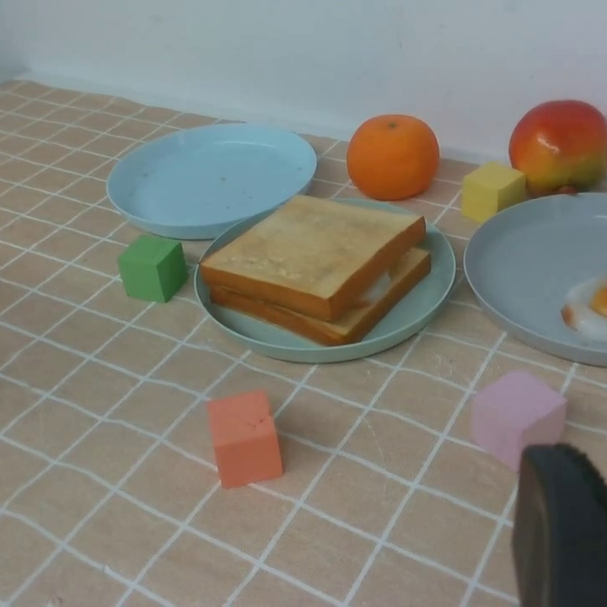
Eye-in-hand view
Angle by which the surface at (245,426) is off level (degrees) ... 2 deg
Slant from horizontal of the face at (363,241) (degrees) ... 4 deg
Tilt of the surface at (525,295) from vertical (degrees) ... 89 deg
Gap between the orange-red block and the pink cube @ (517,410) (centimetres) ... 10.7 centimetres
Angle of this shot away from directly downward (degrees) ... 52 deg
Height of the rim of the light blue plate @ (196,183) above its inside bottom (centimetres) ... 1.5 centimetres
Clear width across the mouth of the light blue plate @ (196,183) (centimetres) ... 16.6 centimetres
